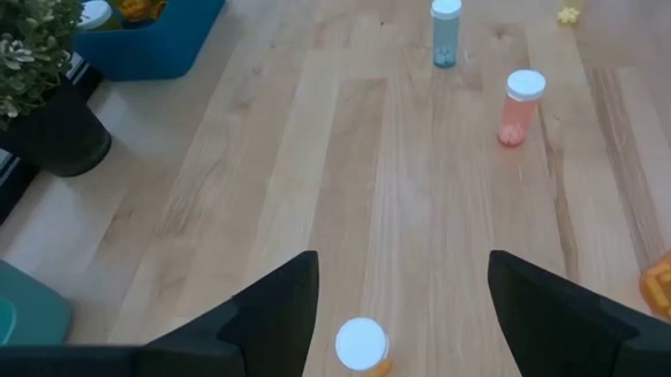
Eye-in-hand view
Question: In a 180-degree rotated copy of this photo, is the gripper to the left of the blue bottle near 444,57?
Answer: no

Question: Between saying the blue bottle near 444,57 is on the photo's right and saying it is on the photo's left, which is accurate, the second or the first?
Answer: the first

Question: Could a small leftward step, from the camera's view, help line the gripper up with the pink bottle near 526,81?
Answer: no

